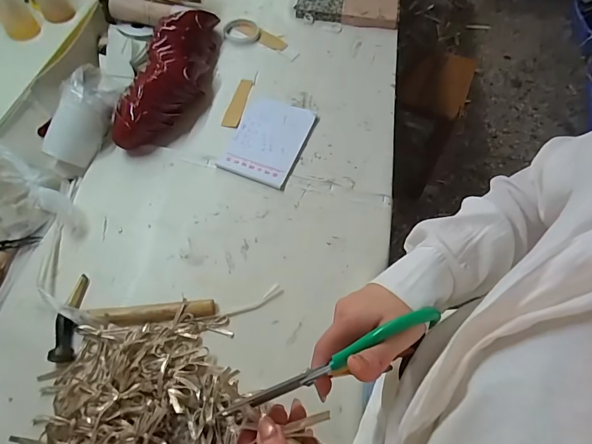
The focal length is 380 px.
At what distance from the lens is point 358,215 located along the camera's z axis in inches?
28.92

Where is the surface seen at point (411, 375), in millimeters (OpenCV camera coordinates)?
(101, 134, 327)

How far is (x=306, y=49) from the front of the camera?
98.5 centimetres

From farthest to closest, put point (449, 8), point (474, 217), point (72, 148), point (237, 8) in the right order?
point (449, 8) → point (237, 8) → point (72, 148) → point (474, 217)

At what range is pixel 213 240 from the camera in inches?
27.15

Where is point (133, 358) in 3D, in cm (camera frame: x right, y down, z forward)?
(-24.2, 20.3, 55.7)

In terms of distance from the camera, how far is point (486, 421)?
0.669 ft

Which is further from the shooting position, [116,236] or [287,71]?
[287,71]

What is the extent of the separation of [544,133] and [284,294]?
1.79 m

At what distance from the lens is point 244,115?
2.797ft

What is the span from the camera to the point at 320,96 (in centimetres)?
88.1

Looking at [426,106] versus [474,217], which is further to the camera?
[426,106]

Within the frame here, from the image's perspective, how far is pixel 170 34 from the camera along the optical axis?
33.34 inches

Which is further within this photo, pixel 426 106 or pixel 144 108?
pixel 426 106

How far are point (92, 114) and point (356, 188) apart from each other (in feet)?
1.77

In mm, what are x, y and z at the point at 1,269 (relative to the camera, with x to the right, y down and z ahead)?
(-530, 86, 676)

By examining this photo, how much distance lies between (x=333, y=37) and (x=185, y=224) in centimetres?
66.3

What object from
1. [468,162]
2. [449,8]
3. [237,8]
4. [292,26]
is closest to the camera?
[292,26]

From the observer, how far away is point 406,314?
0.30 meters

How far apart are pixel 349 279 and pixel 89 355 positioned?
1.429 feet

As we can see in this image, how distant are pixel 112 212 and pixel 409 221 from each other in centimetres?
116.5

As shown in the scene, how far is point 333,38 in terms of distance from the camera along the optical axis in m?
1.01

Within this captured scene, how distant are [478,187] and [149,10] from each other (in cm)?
145.4
